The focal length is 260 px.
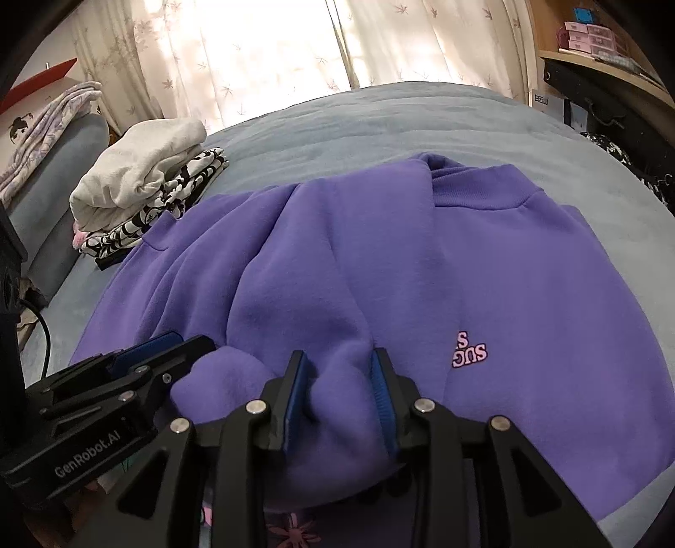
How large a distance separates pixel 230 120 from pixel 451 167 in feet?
4.225

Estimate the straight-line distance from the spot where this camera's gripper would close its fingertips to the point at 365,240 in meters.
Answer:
0.066

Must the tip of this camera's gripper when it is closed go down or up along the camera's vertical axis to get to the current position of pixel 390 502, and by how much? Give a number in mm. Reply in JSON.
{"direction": "down", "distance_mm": 53}

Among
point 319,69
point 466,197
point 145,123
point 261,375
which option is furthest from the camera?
point 319,69

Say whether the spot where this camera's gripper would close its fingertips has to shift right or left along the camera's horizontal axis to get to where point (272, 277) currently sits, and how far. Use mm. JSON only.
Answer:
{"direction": "left", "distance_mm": 35}

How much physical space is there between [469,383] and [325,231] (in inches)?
4.46

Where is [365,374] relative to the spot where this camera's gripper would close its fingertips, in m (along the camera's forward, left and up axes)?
(-0.028, -0.010, 0.003)

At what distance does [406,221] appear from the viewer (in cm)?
13.2

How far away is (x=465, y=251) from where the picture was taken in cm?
16.1

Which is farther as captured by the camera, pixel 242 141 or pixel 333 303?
pixel 242 141

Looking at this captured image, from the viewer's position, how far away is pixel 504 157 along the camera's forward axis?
0.882ft

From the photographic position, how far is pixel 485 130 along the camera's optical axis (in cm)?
34.7

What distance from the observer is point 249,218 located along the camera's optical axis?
0.562ft

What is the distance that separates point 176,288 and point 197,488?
0.440ft

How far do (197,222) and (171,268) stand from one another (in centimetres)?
5.9

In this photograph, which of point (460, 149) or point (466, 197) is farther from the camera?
point (460, 149)

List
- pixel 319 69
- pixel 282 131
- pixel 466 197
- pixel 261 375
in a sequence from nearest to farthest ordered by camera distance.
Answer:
pixel 261 375
pixel 466 197
pixel 282 131
pixel 319 69

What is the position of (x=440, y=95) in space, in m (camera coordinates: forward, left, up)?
(0.583, -0.317, 0.603)

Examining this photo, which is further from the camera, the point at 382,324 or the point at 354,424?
the point at 382,324

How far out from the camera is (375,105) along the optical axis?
562mm

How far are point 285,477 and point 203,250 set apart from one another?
14.8 cm

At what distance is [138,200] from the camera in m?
0.302

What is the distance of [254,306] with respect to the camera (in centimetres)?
12.8

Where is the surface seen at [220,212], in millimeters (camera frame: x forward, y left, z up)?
(207, 104, 70)

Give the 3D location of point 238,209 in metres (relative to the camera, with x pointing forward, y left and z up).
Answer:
(0.182, 0.076, 0.062)

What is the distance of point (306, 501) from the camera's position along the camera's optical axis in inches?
2.84

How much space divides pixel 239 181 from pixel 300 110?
569 millimetres
